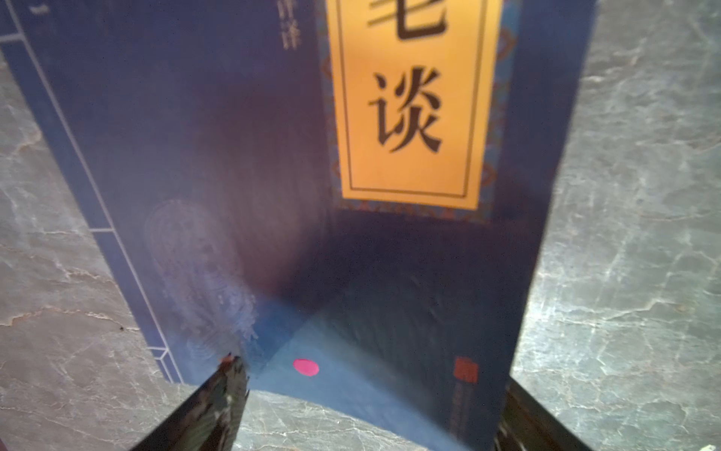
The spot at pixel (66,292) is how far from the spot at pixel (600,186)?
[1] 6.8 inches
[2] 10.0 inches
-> [2]
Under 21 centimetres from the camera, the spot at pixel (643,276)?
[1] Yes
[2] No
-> [1]
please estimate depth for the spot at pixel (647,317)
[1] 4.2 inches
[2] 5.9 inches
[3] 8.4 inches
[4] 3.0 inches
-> [1]
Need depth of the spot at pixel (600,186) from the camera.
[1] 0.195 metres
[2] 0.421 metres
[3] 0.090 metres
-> [3]
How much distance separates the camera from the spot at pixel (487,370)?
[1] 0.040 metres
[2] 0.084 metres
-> [2]
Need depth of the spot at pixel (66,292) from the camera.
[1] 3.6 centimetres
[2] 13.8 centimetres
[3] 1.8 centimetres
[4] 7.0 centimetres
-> [2]
